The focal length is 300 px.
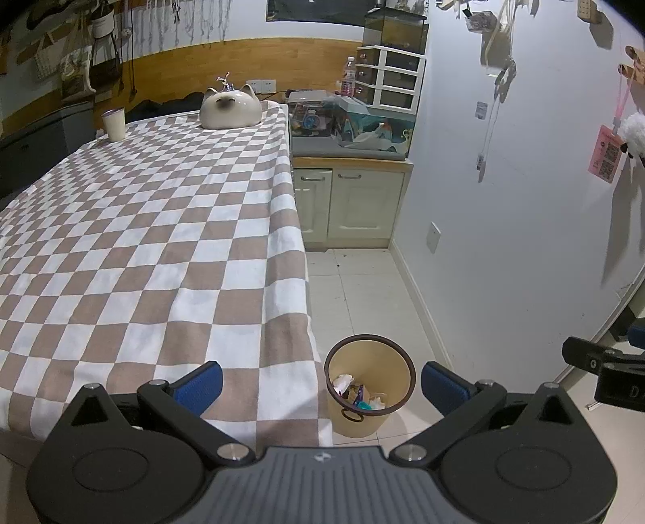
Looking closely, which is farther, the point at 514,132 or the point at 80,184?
the point at 514,132

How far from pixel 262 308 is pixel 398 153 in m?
1.289

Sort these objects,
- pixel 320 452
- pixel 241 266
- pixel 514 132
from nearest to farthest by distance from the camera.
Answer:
pixel 320 452, pixel 241 266, pixel 514 132

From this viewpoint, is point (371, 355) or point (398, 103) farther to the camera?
point (398, 103)

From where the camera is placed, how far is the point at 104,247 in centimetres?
29.1

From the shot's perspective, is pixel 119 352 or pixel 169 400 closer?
pixel 169 400

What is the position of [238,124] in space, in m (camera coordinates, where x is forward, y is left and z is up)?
(0.678, 0.221, 0.445)

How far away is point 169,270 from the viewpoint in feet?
0.871

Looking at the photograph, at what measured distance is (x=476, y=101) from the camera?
2.341ft

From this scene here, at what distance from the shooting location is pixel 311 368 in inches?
7.72

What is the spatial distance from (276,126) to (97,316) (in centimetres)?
63.1

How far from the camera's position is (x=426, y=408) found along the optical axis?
95.7 cm

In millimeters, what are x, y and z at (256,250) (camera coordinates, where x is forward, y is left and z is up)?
(292, 65, 43)

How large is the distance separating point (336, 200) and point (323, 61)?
34.91 inches

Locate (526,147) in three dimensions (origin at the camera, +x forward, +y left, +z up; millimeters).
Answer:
(565, -517, 372)

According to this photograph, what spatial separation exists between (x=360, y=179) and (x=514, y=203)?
0.778m

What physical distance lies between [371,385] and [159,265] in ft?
2.676

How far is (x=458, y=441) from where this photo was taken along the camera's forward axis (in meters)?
0.064

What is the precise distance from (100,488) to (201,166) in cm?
53.8

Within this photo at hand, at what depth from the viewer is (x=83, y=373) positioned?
172 millimetres

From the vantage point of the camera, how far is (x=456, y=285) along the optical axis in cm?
98.4

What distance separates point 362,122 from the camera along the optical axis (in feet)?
3.745

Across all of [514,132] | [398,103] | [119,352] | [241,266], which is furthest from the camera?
[398,103]
